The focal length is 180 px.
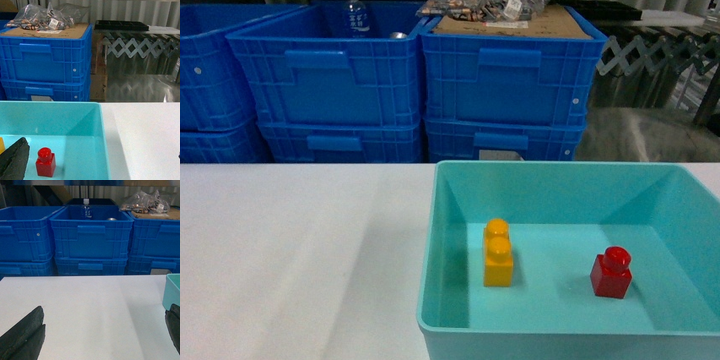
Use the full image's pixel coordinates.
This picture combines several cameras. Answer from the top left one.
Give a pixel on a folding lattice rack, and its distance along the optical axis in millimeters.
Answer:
(142, 45), 1541 millimeters

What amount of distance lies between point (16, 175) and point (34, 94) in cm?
62.4

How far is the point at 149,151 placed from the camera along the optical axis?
0.436 m

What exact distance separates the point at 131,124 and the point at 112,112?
7.6 centimetres

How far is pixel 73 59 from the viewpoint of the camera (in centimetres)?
61.4

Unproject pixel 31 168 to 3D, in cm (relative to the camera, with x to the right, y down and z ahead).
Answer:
(-12.4, 16.7, 37.5)

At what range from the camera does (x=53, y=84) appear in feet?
2.145

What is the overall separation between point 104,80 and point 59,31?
1.402 feet

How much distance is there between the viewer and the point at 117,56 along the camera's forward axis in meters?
1.556

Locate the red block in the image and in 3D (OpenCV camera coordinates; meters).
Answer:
[45, 162], at (-0.086, 0.141, 0.344)

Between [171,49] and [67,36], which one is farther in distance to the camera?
[171,49]

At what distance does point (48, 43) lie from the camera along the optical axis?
0.594 meters

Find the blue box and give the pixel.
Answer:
(103, 132)

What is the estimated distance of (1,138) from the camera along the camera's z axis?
1.291 feet

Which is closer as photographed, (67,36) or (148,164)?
(148,164)

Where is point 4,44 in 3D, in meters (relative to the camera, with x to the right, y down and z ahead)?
(-0.289, -0.152, 0.609)

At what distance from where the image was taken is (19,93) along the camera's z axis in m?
0.690

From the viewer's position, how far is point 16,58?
2.059 feet

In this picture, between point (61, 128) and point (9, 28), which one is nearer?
point (61, 128)

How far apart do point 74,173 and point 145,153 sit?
0.178m
